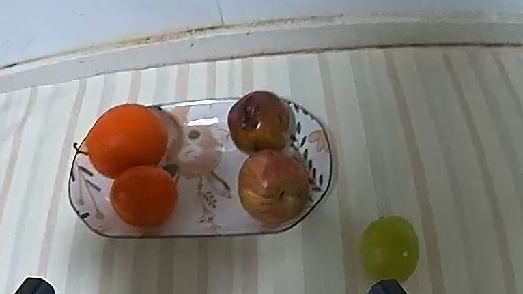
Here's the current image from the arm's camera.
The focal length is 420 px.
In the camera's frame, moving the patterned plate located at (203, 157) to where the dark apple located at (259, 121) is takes 5.4 cm to the right, 3.3 cm up and 6.2 cm back.
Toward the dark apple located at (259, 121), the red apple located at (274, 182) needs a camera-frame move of 0.9 cm to the left, 5.6 cm up and 3.5 cm forward.
